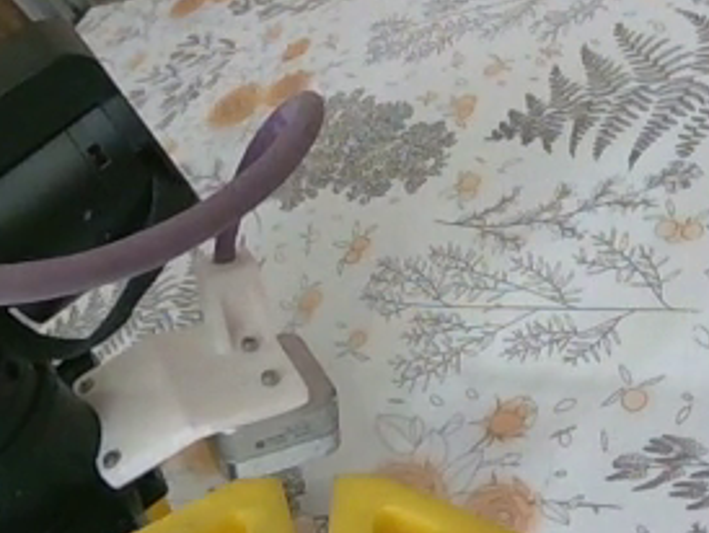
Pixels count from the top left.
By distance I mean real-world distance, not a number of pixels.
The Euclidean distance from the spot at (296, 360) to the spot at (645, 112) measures 21.8 centimeters.
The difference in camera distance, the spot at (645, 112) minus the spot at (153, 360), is 12.2 centimeters.
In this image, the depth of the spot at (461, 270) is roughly 45.7 centimeters.
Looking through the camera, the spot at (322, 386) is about 33.6 centimeters away.
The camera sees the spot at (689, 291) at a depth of 39.2 centimeters.
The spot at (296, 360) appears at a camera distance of 33.8 centimeters.
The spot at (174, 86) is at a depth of 70.4 centimeters.
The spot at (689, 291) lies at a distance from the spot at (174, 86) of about 42.4 centimeters.
